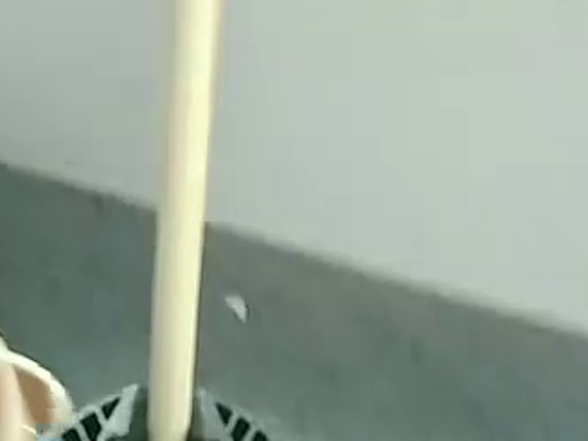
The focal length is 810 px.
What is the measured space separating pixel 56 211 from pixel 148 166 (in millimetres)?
67

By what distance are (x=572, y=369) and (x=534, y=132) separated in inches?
4.91

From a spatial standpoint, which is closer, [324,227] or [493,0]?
[493,0]

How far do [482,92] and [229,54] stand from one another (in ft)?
0.374

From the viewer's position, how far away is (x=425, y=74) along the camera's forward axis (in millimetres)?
360

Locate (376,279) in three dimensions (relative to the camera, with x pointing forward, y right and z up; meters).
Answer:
(0.444, 0.045, -0.032)

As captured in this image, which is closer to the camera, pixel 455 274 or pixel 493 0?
pixel 493 0

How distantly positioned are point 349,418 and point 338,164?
0.407ft

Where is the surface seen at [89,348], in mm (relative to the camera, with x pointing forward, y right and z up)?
(404, -104, -65)

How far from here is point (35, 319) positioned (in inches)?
16.29

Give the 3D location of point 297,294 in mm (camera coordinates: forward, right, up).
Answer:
(435, 2, -40)

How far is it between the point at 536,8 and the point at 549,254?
0.450ft

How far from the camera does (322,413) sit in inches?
15.27

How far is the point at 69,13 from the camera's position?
0.379 meters

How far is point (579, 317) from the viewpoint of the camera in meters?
0.432

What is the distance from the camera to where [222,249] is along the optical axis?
0.453 m

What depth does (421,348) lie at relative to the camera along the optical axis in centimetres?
41.5

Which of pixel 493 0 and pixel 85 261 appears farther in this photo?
pixel 85 261

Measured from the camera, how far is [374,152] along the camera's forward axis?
0.397 meters

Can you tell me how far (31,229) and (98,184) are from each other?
0.150 feet

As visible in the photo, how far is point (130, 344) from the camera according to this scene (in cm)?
40.6
